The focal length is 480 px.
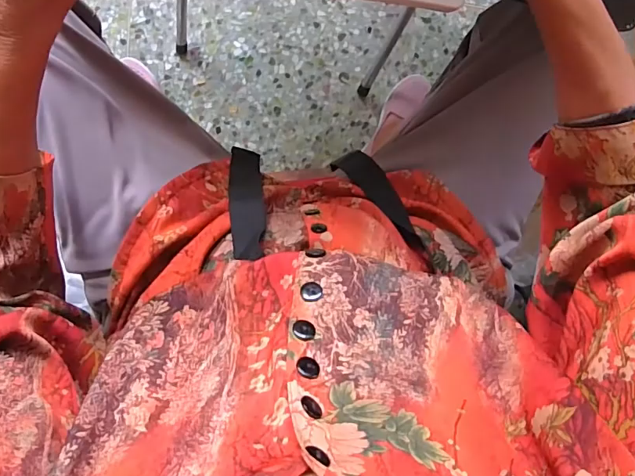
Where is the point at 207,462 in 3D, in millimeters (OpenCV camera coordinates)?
(-47, 100, 193)

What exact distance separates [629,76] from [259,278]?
26.5 cm

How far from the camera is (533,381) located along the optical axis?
0.819 feet

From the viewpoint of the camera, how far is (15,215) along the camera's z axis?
0.822 ft

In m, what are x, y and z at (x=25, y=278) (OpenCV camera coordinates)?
(-0.198, 0.029, 0.285)

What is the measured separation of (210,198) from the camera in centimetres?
44.3

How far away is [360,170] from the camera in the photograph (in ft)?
1.596

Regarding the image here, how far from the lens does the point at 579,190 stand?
0.297 m

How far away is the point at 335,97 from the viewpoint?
0.862 m

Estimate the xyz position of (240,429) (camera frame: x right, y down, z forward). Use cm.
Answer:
(-3.4, 8.8, 20.6)

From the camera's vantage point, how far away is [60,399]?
0.837ft

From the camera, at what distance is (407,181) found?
465mm

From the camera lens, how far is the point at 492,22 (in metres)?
0.478
